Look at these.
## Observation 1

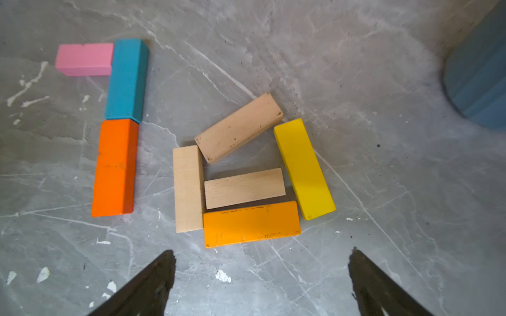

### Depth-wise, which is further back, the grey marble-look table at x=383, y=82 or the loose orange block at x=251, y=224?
grey marble-look table

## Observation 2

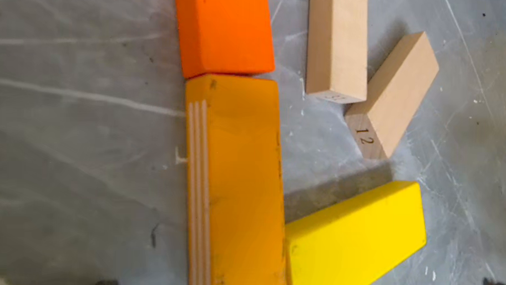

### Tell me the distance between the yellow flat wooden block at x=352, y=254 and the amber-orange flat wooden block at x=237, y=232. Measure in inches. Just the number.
2.2

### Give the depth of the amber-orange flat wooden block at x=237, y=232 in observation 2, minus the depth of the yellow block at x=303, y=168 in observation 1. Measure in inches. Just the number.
-2.6

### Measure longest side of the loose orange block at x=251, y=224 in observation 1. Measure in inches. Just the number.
3.5

